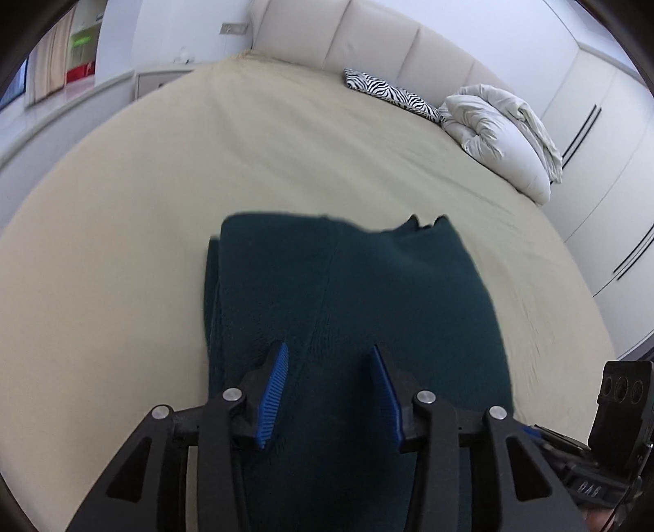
Input: Tell me the distance from the viewpoint to the point at (x=442, y=111).
Output: roughly 1053 mm
Input: Tell me the distance from the viewpoint to the point at (x=335, y=170).
Output: roughly 295 mm
Input: Tell me the distance from the viewpoint to the point at (x=361, y=197).
Output: roughly 276 mm
Input: Tell me the distance from the viewpoint to the point at (x=420, y=75).
Output: roughly 1069 mm
Input: Tell me the distance from the viewpoint to the point at (x=194, y=401).
Output: roughly 106 mm
Input: Tell me the distance from the viewpoint to the point at (x=281, y=223).
Output: roughly 159 mm
Input: What is the distance between the camera and the point at (x=339, y=422)?
Output: roughly 104 mm
Input: how far apart the point at (x=442, y=111) and the point at (x=361, y=197)
Output: roughly 1298 mm
